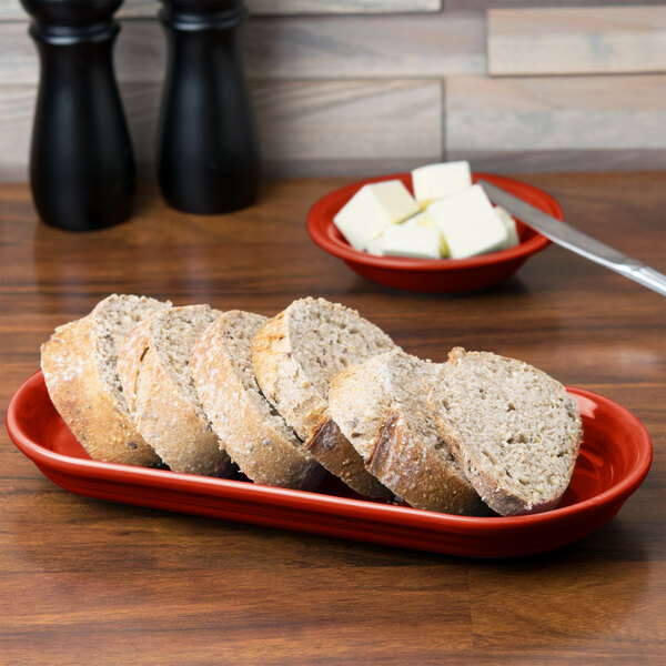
Which lies at a shorter distance from the camera: the red ceramic platter at <349, 514> or the butter pat at <374, 211>?

The red ceramic platter.

I'm curious how long the butter pat at <374, 211> is.

4.5 cm.

What does the seeded bread slice at <310, 373> measure lengthwise?

8.3 cm.

For the small red dish at <432, 266> and the seeded bread slice at <310, 373>, whose distance to the camera is larger?

The small red dish.

What does the small red dish at <432, 266> measure lengthwise?

12.8 cm.

Report the longest visible dimension of the red ceramic platter at <349, 514>.

24.4 cm.

